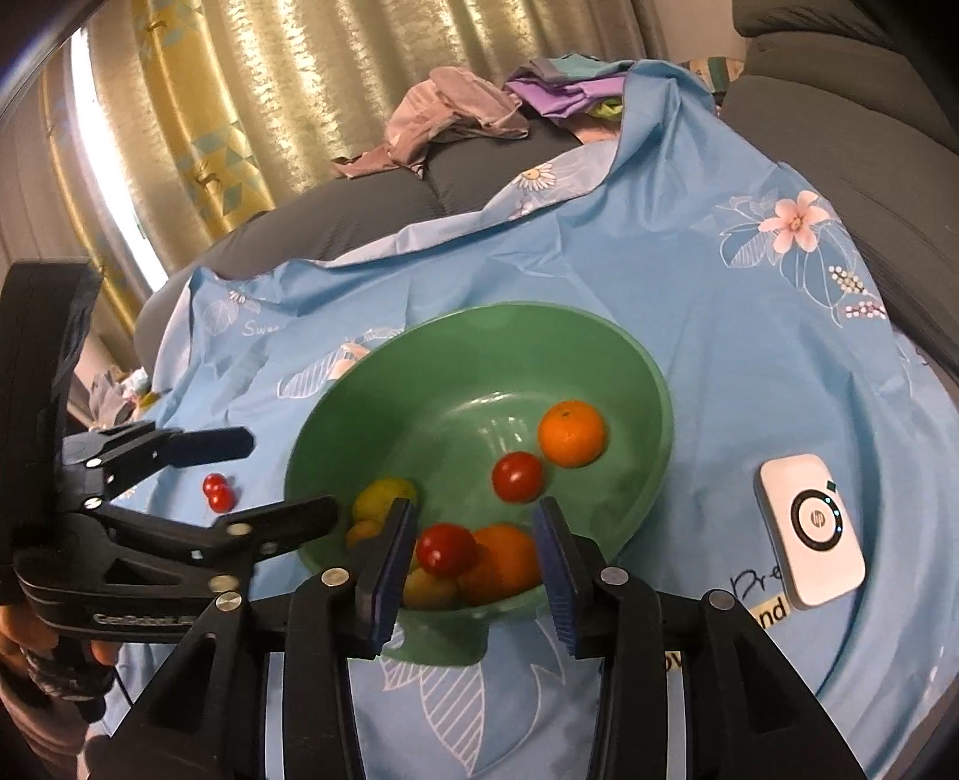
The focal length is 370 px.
sensor-to-red tomato near x=517, y=472 distance: 20 cm
closest to lens, the cloth near x=451, y=107 or the bowl near x=457, y=393: the bowl
the red tomato near x=517, y=472 measured width: 3 cm
farther from camera (the yellow-green fruit near x=377, y=497 vs the blue floral sheet near x=677, y=234): the blue floral sheet
